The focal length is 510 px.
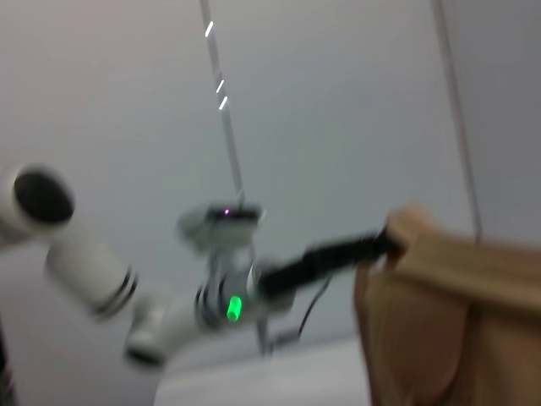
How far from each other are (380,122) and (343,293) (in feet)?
1.02

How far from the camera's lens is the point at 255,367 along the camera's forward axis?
0.89 metres

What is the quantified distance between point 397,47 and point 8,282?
0.76m

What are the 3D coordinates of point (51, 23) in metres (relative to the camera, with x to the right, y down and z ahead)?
(-0.353, -0.285, 0.815)

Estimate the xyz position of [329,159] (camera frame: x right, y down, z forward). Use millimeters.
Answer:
(93, -78, 896)

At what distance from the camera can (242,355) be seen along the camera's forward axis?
2.930 feet

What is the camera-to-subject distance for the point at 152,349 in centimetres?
58.3

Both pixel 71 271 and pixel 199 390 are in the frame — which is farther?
pixel 199 390

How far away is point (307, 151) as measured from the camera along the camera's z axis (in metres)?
0.89

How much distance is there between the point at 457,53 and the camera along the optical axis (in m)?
0.87

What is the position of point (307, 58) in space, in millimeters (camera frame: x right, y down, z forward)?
(53, -247, 872)

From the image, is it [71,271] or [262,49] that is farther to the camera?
[262,49]

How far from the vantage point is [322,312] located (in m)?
0.91

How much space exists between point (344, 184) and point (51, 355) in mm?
572

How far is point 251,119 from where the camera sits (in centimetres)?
87.0

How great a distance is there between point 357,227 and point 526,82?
0.35 m

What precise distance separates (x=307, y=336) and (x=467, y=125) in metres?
0.46

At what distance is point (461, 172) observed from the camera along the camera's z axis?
922 mm

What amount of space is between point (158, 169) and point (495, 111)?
551 mm

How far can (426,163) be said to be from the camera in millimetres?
918
